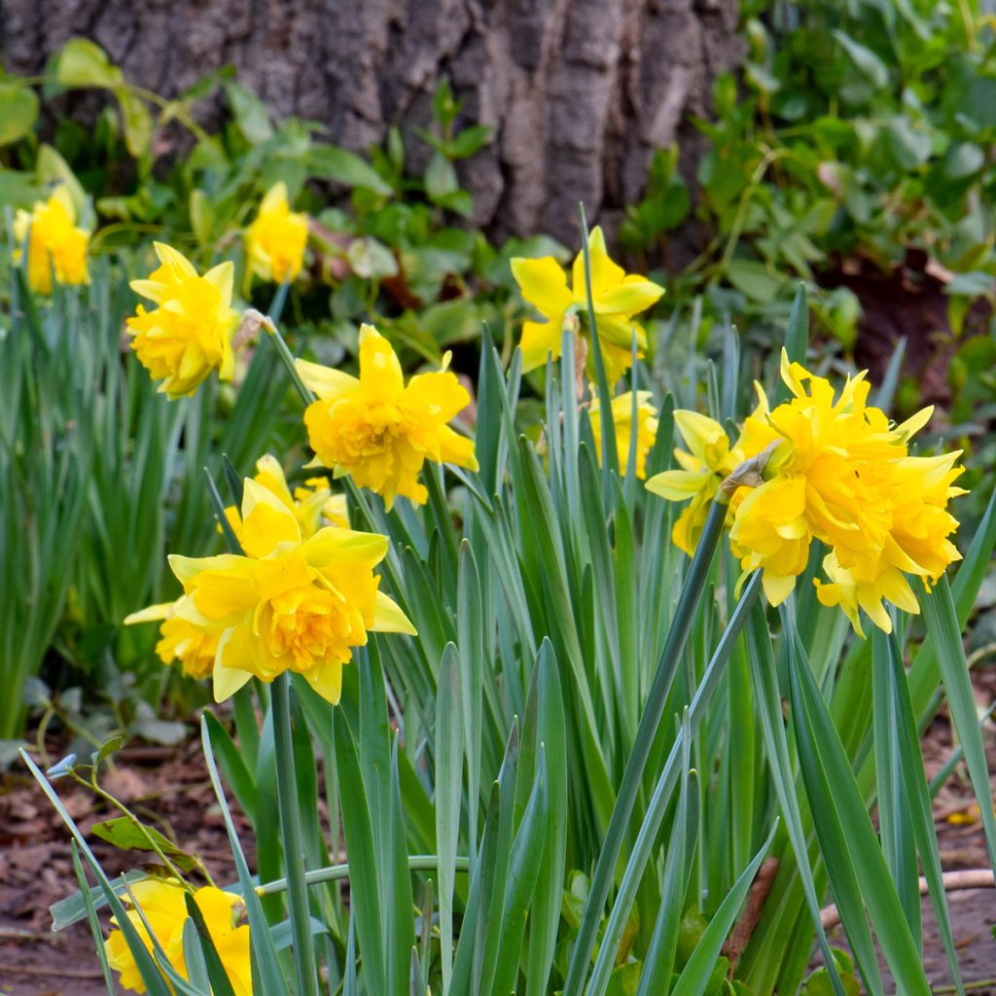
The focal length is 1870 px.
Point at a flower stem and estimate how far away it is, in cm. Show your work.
Pixel: (288, 361)
Edge pixels: (266, 319), (309, 404)
Span in pixels = √((309 - 266)² + (404 - 319)²) = 95 px
Real span ≈ 3.8 cm
Depth = focal length · real span / span in pixels = 1870 · 3.8 / 95 = 74.8 cm
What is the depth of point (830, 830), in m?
0.700
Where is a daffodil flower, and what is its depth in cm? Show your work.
Pixel: (287, 597)
Edge pixels: (179, 599), (401, 610)
Span in pixels = √((401 - 179)² + (610 - 599)²) = 222 px
Real span ≈ 7.2 cm
Depth = focal length · real span / span in pixels = 1870 · 7.2 / 222 = 60.6 cm
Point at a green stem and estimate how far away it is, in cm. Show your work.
Pixel: (343, 872)
Edge pixels: (256, 886), (469, 859)
Span in pixels = √((469 - 256)² + (886 - 859)²) = 215 px
Real span ≈ 8.4 cm
Depth = focal length · real span / span in pixels = 1870 · 8.4 / 215 = 73.1 cm
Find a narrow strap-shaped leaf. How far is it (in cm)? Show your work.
Pixel: (447, 793)
Edge pixels: (444, 993), (450, 644)
Span in pixels = √((450 - 444)² + (993 - 644)²) = 349 px
Real span ≈ 12.7 cm
Depth = focal length · real span / span in pixels = 1870 · 12.7 / 349 = 68.0 cm
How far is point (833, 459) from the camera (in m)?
0.589
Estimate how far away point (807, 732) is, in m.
0.694
